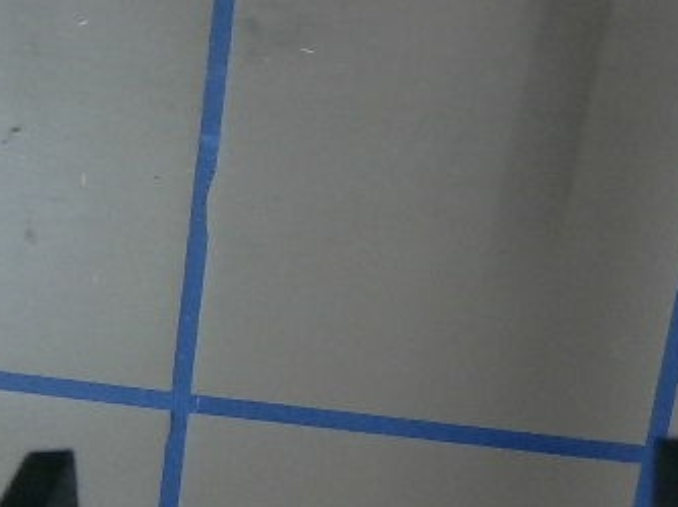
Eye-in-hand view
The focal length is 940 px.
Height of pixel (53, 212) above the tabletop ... 0.0 cm
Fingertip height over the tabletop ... 29.2 cm
